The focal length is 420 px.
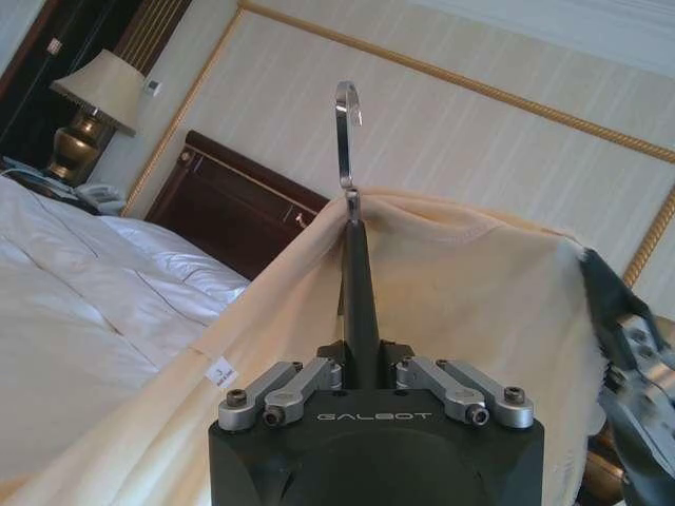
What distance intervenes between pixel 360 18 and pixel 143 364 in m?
2.04

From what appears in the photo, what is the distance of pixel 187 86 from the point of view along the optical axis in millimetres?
2384

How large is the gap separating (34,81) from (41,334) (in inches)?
123.60

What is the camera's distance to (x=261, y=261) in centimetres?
199.9

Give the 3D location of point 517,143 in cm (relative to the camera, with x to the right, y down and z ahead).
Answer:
(77.2, -50.1, 180.2)

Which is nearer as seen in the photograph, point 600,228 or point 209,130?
point 600,228

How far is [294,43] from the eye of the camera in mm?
2224

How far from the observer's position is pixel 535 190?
174.8 centimetres

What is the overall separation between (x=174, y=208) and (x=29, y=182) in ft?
2.08

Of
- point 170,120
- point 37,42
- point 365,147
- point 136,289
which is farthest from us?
point 37,42

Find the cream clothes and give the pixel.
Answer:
(464, 306)

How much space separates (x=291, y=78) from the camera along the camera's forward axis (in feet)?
7.18

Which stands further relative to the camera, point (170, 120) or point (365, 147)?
point (170, 120)

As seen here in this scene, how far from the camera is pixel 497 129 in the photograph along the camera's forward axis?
1.84 meters

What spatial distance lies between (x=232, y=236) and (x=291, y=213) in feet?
1.08

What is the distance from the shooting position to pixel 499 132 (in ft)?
6.01

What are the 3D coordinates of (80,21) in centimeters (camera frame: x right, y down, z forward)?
(-189.0, -173.1, 300.1)

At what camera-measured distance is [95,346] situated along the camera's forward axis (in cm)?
74.7

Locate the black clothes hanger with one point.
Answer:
(357, 277)
